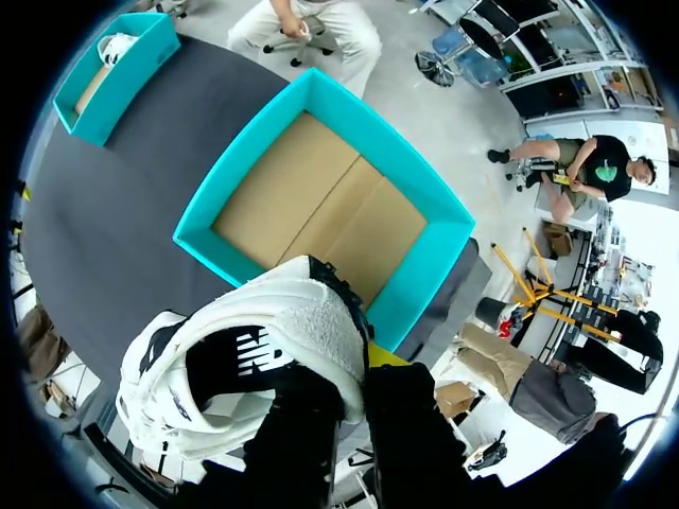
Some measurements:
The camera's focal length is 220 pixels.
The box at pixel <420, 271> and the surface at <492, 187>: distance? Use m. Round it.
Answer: 1.66 meters
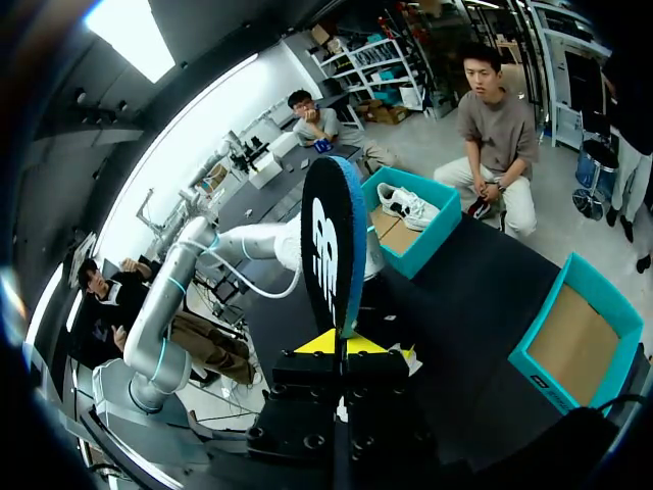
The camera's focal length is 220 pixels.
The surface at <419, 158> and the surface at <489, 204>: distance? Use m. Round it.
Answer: 1.18 meters
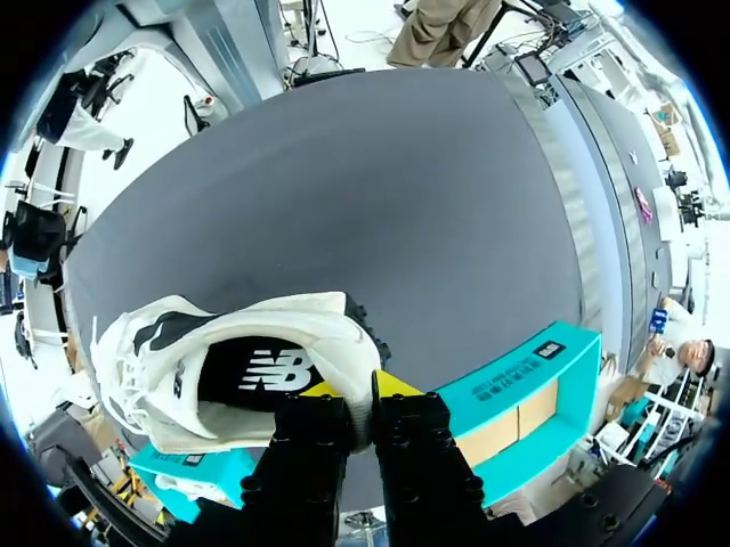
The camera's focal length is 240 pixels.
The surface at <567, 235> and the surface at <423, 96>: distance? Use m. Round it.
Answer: 0.46 meters
